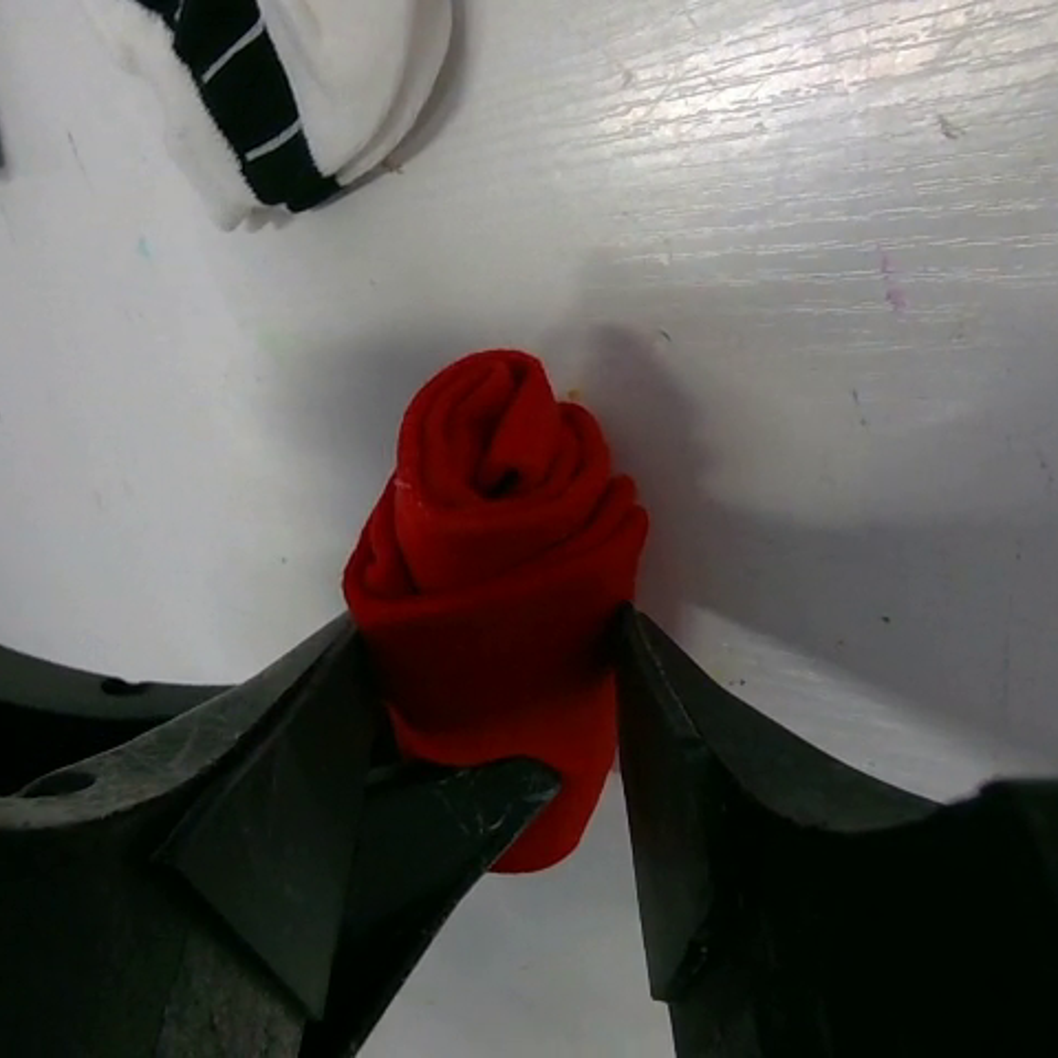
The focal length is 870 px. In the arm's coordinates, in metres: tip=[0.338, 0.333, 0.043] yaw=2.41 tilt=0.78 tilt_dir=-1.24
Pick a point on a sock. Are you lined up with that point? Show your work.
Sock: pixel (492, 567)
Spot straight below the gripper: (600, 562)
Error right in the picture ~ 0.005 m, ignoring height (the point only appears left of the landing spot because of the viewpoint)
Error up in the picture ~ 0.018 m
Picture right, in the arm's axes = (cos(yaw), sin(yaw)) = (cos(2.41), sin(2.41)) = (-0.744, 0.668)
Picture up, in the arm's axes = (-sin(yaw), cos(yaw)) = (-0.668, -0.744)
Move = error right * picture right + error up * picture up = 0.005 * (-0.744, 0.668) + 0.018 * (-0.668, -0.744) = (-0.016, -0.010) m
Target = tip + move = (0.338, 0.333) + (-0.016, -0.010) = (0.322, 0.323) m
Distance to move = sqrt((-0.016)**2 + (-0.010)**2) = 0.019 m
Lined up (within 0.02 m)? 0.019 < 0.02, so yes
